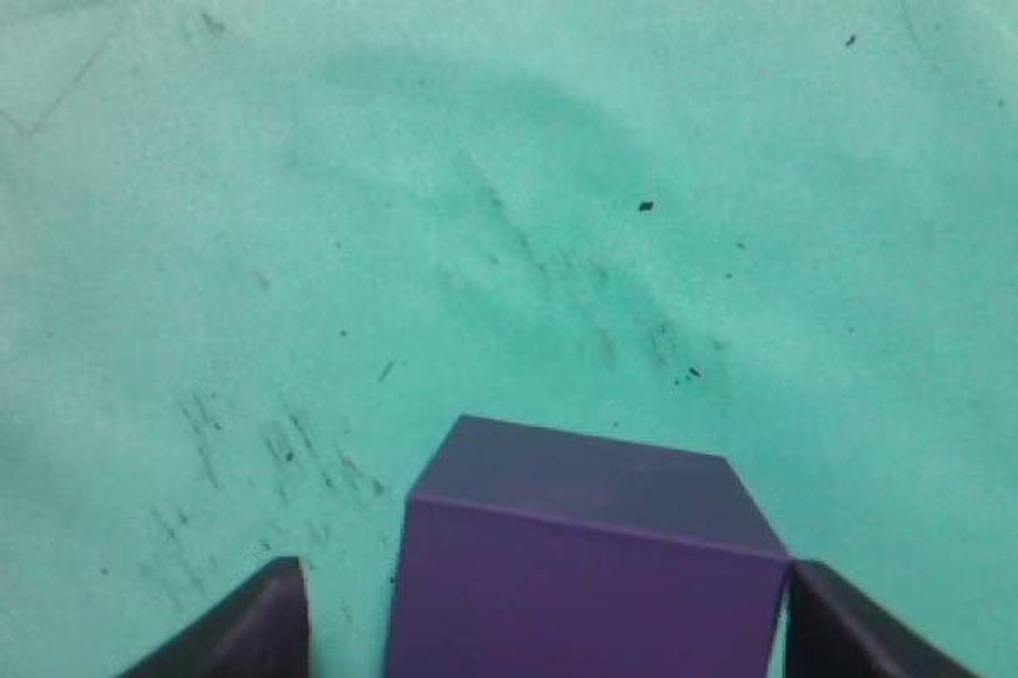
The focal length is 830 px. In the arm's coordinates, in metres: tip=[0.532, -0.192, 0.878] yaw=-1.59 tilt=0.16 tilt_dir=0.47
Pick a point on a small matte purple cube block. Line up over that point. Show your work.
Small matte purple cube block: pixel (577, 644)
Where the gripper would land: (538, 551)
Error right in the image ≈ 0.005 m
Error up in the image ≈ -0.012 m
Image right, in the arm's axes = (cos(yaw), sin(yaw)) = (cos(-1.59), sin(-1.59)) = (-0.019, -1.000)
Image up, in the arm's axes = (-sin(yaw), cos(yaw)) = (1.000, -0.019)
Move = error right × image right + error up × image up = 0.005 × (-0.019, -1.000) + (-0.012) × (1.000, -0.019) = (-0.012, -0.005) m
Target = tip + move = (0.532, -0.192) + (-0.012, -0.005) = (0.520, -0.197) m
Length of the move = √((-0.012)² + (-0.005)²) = 0.013 m
Lined up already (within 0.02 m)? 0.013 < 0.02, so yes
